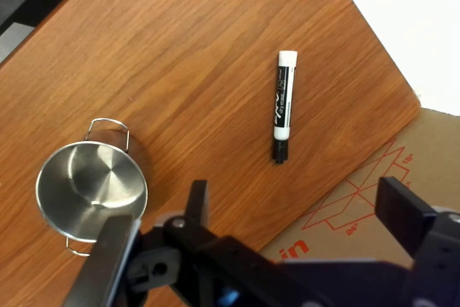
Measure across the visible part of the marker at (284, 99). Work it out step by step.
Physical size ≈ 12.2 cm
Edge pixels: (279, 164), (288, 50)
Apparent size = √((288 - 279)² + (164 - 50)²) = 114 px
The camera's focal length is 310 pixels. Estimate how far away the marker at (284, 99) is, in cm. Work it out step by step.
Depth = focal length · physical size / apparent size = 310 · 12.2 / 114 = 33.2 cm
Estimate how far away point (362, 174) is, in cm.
37.6
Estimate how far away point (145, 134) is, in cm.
33.7
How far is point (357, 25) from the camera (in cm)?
33.6
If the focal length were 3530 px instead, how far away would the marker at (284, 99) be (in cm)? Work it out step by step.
Depth = focal length · physical size / apparent size = 3530 · 12.2 / 114 = 377.8 cm
